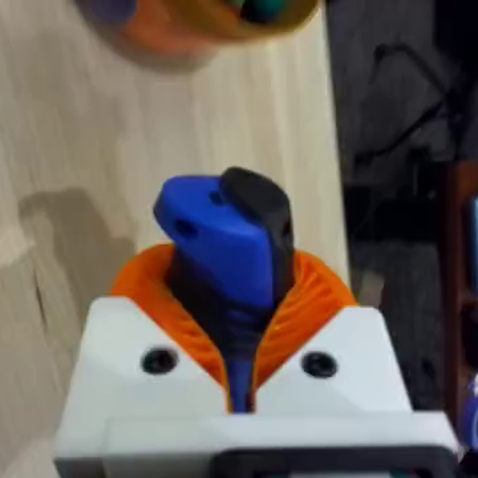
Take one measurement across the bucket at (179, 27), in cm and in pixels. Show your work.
Real size ≈ 10.5 cm
Edge pixels: (114, 27), (300, 27)
Size in the image = 300 - 114 = 186 px
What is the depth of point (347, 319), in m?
0.154
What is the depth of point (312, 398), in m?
0.125
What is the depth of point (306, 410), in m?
0.121
